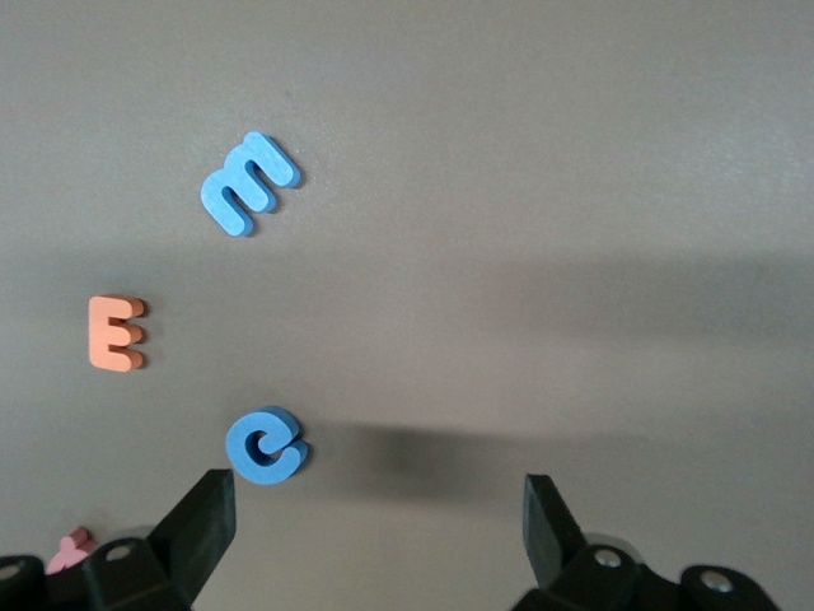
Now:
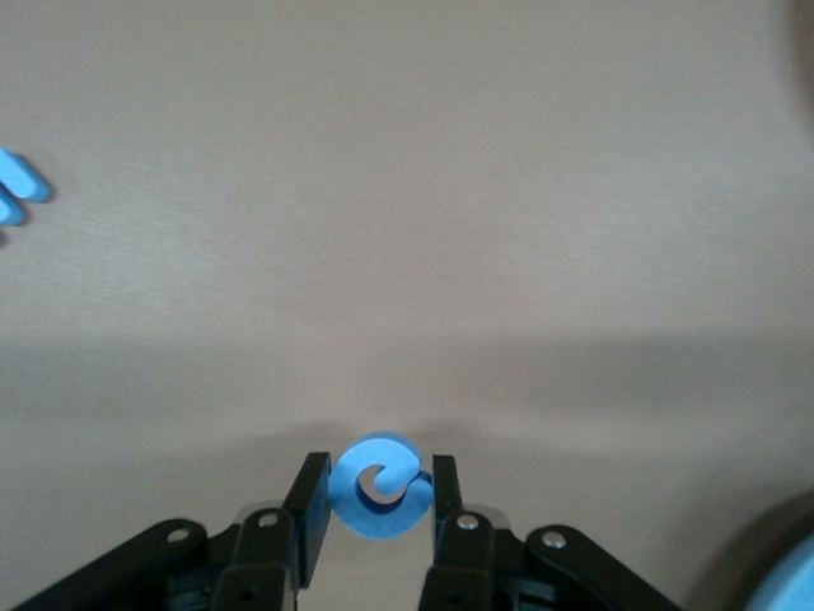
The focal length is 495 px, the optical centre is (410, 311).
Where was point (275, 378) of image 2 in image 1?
[529, 378]
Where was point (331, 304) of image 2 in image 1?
[597, 302]
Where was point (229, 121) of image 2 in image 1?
[492, 91]
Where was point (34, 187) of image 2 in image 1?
[291, 173]
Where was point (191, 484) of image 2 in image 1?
[437, 475]
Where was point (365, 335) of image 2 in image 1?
[633, 337]
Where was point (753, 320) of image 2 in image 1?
out of view
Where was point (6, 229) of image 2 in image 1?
[262, 218]
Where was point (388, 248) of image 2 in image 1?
[670, 241]
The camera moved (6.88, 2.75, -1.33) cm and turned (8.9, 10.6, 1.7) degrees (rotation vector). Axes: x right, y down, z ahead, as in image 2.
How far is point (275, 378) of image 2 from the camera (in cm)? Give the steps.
Same point in image 1: (529, 378)
Lens distortion: small
Without the rotation = (529, 378) rotated by (-8.9, -10.6, -1.7) degrees = (440, 454)
Shift in x = 440 - 275 = 165 px
Pixels from centre = 440 - 410 = 30 px
Depth = (focal length * move right - pixels from centre * move ahead) / shift = (495 * 6.88 - 30 * (-1.33)) / 165 = (3405.6 - (-39.9)) / 165 = 3445.5 / 165 = 20.9 cm
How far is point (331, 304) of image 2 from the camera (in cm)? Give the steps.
Same point in image 1: (597, 302)
Lens distortion: small
Without the rotation = (597, 302) rotated by (-8.9, -10.6, -1.7) degrees = (500, 374)
Shift in x = 500 - 331 = 169 px
Pixels from centre = 500 - 410 = 90 px
Depth = (focal length * move right - pixels from centre * move ahead) / shift = (495 * 6.88 - 90 * (-1.33)) / 169 = (3405.6 - (-119.7)) / 169 = 3525.3 / 169 = 20.9 cm
